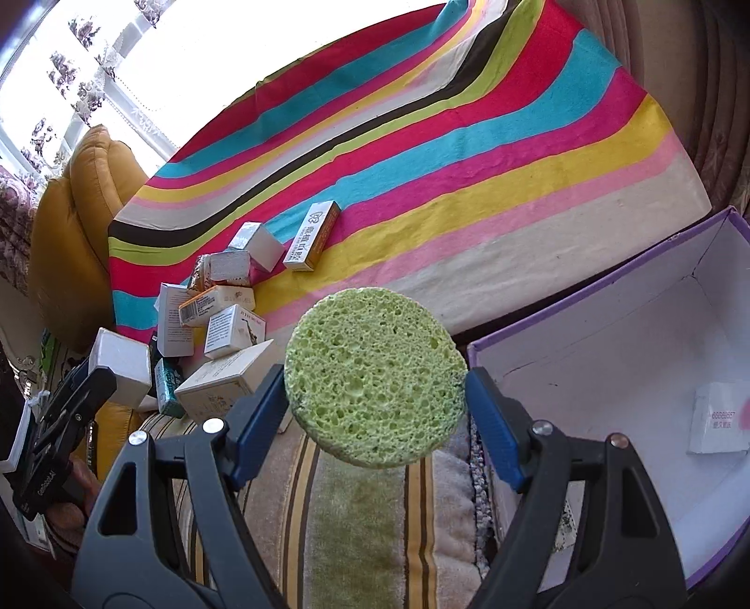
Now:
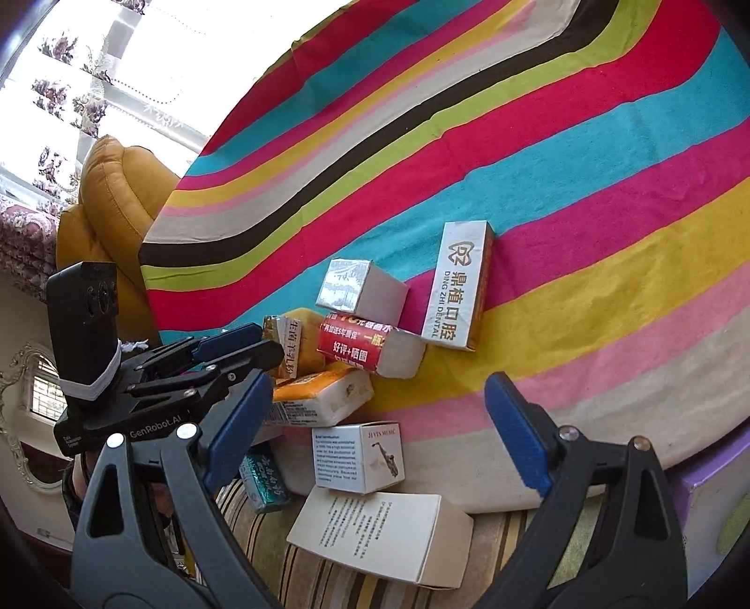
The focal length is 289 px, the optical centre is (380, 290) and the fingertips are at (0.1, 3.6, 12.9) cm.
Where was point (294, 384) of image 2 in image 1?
[206, 290]
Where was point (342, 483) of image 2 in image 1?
[219, 342]
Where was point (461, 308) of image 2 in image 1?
[306, 243]
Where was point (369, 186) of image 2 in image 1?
[282, 192]
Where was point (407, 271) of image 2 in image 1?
[288, 236]
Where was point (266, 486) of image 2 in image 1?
[172, 389]
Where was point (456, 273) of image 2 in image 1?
[309, 227]
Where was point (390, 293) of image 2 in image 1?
[271, 249]
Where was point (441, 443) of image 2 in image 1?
[286, 328]
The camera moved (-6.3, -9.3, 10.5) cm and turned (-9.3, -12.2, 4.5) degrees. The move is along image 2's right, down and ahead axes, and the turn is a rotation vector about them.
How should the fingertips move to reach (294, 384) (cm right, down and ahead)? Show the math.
In image 1: (206, 290)
Lens distortion: noticeable, but triangulation still works here
Corrected for the turn = (206, 290) rotated by (9.3, 12.2, -4.5) degrees = (279, 255)
Parallax in y = 255 - 384 = -129 px
Pixels from centre = 255 - 290 = -35 px
Depth = (focal length · move down - pixels from centre · move ahead) / parallax = (289 · (-9.3) - (-35) · 10.5) / (-129) = (-2687.7 - (-367.5)) / (-129) = -2320.2 / (-129) = 18.0 cm
Right of the camera ≈ -5.8 cm
Down from the camera ≈ 6.3 cm
Offset = (right, down, depth) - fingertips = (-5.8, 6.3, 18.0) - (0.1, 3.6, 12.9) = (-5.9, 2.7, 5.1) cm
Between the fingers? no
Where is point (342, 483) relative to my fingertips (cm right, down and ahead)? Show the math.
In image 1: (219, 342)
Lens distortion: too large to triangulate
Estimated depth ≈ 13.5 cm
Right of the camera ≈ -2.1 cm
Down from the camera ≈ 10.8 cm
Offset = (right, down, depth) - fingertips = (-2.1, 10.8, 13.5) - (0.1, 3.6, 12.9) = (-2.2, 7.2, 0.6) cm
Between the fingers? no
